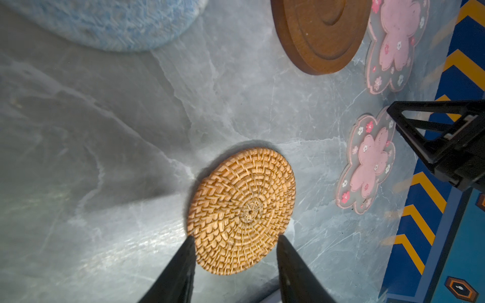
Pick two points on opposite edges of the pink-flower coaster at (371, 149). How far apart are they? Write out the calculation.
Real size ≈ 14.3 cm
Edges: (355, 211), (381, 110)
Size in pixels = √((381 - 355)² + (211 - 110)²) = 104 px
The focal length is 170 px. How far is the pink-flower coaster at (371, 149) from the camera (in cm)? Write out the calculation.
Distance = focal length × real size / size in pixels = 170 × 14.3 / 104 = 23.4 cm
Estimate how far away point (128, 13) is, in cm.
7.9
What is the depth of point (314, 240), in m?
0.221
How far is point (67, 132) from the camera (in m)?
0.082
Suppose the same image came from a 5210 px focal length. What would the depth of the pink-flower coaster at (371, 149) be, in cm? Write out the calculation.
Distance = focal length × real size / size in pixels = 5210 × 14.3 / 104 = 716.4 cm
